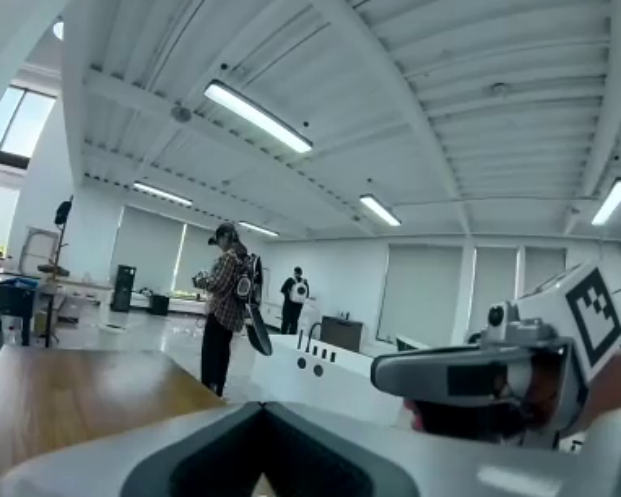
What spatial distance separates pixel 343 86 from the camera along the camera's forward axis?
209.6 cm

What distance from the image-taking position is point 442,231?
450.0 cm

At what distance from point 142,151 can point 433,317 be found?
581.4 cm

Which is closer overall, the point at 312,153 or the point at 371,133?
the point at 371,133

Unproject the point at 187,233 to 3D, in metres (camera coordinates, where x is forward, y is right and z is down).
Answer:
(4.684, -2.520, -0.365)

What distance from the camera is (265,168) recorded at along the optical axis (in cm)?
319.1

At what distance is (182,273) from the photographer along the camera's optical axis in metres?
4.568

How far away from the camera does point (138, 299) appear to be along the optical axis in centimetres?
421.1

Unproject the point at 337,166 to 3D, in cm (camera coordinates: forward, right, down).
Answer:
(339.5, 38.6, -112.4)

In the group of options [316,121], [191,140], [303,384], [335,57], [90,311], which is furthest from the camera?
[90,311]

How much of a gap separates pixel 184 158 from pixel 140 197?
5.976 feet

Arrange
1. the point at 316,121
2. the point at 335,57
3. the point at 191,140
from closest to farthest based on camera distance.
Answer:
the point at 335,57, the point at 316,121, the point at 191,140

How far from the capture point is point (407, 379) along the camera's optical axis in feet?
0.502

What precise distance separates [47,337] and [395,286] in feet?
17.178

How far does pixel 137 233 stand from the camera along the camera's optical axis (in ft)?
14.183

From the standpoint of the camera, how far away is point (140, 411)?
400 mm

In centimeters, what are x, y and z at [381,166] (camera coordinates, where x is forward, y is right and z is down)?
(326.0, 94.7, -107.9)

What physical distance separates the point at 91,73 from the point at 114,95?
1.155ft

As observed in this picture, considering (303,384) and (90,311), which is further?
(90,311)

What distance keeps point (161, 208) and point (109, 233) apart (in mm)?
1368

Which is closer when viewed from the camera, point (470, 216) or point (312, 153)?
point (312, 153)

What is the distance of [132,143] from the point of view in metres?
3.064

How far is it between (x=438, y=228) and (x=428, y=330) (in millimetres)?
1874
